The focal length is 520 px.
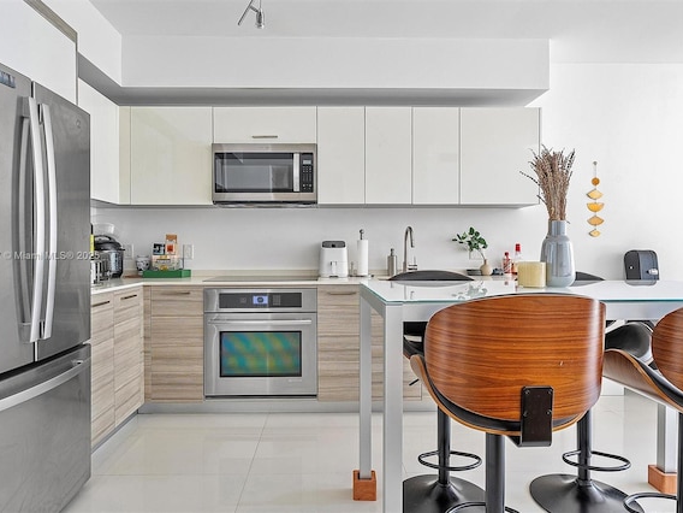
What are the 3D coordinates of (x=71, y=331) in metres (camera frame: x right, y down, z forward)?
(-1.11, 0.31, 2.09)

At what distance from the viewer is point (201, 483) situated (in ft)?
7.86

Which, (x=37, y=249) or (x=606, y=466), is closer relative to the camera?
(x=37, y=249)

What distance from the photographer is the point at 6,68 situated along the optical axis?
1.67 m

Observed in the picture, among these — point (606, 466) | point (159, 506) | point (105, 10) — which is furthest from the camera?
point (105, 10)

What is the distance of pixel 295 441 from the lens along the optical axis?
293 centimetres

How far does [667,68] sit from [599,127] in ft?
2.40

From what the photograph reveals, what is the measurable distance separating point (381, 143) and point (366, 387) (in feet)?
6.60

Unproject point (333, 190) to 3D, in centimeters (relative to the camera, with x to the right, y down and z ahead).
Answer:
(-6, -47, 370)

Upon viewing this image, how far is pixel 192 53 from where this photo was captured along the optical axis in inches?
141

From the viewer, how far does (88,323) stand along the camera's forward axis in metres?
2.26

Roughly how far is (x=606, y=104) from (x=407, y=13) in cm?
194

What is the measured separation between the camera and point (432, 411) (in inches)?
139

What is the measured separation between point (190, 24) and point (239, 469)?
275 centimetres

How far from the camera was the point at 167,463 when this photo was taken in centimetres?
263

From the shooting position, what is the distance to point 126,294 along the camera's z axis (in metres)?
3.06

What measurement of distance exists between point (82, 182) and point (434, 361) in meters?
1.66

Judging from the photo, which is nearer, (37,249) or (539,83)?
(37,249)

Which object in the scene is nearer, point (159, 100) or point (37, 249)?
point (37, 249)

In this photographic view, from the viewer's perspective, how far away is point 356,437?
2989 mm

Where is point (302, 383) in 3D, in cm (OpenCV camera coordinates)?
(-26, 84, 343)

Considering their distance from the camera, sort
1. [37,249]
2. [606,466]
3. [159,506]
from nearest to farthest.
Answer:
[37,249], [159,506], [606,466]

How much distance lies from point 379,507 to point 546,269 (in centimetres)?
119
